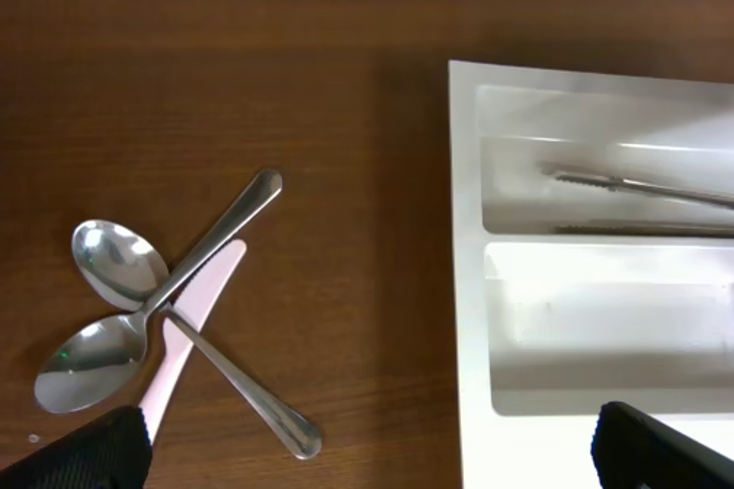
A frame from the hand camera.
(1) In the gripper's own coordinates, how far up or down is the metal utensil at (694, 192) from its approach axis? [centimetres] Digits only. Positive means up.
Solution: -3.4
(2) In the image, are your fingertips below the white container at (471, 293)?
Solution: yes
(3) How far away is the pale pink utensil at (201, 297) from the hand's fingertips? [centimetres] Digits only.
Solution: 22.4
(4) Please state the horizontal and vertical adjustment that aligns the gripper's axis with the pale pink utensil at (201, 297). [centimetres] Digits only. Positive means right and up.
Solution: -10.7, -7.5
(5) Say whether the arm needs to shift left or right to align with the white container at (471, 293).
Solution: right
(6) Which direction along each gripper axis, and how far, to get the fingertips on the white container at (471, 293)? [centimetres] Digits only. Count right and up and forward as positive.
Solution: 5.4, -5.8, 15.8
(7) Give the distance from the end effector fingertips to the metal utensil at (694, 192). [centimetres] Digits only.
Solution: 35.8
